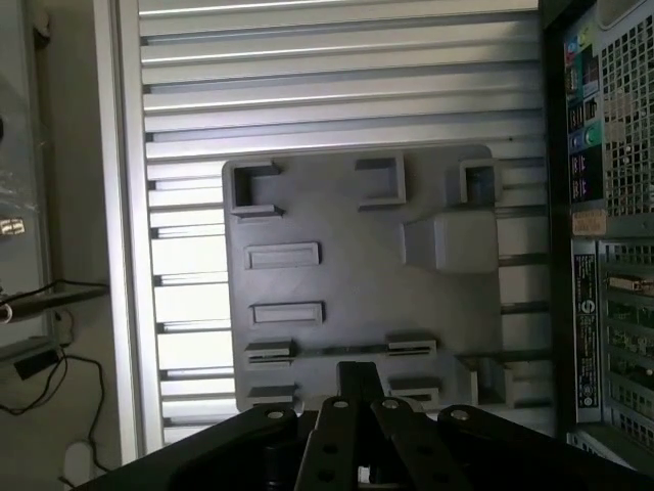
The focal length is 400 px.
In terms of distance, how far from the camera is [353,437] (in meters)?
0.089

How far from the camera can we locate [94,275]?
118.3cm

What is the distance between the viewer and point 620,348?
0.284 m

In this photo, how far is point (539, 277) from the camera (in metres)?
0.328

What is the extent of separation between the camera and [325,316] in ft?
1.052

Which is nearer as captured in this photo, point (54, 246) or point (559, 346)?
point (559, 346)

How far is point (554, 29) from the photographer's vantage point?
30.2 cm

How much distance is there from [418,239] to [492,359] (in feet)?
0.431

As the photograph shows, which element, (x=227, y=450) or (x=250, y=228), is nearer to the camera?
(x=227, y=450)

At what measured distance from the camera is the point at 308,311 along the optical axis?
1.028 feet

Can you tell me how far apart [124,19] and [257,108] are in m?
0.136

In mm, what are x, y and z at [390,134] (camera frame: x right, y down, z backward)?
(53, -94, -327)

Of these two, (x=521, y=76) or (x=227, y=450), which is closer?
(x=227, y=450)

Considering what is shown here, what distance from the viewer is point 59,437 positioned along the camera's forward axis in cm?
121.5

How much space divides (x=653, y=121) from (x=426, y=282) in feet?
0.565

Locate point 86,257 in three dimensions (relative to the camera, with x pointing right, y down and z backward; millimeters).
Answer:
(-711, 21, -1182)

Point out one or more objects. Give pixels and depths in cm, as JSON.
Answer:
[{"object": "fixture", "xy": [359, 266], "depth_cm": 31.9}, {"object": "counter", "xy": [338, 60], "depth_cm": 32.9}]

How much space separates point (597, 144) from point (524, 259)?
0.326 feet
